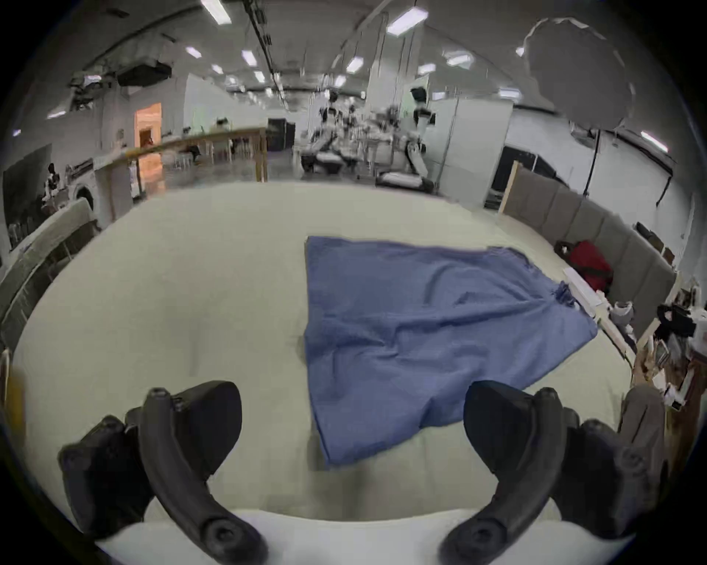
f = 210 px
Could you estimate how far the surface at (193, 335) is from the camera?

approx. 18.8 cm

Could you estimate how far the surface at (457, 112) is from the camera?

approx. 226.3 cm

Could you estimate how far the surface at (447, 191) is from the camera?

approx. 293.3 cm

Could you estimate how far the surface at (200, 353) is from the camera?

approx. 17.4 cm

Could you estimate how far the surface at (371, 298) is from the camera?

approx. 28.2 cm

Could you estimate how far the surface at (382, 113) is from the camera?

approx. 170.4 cm

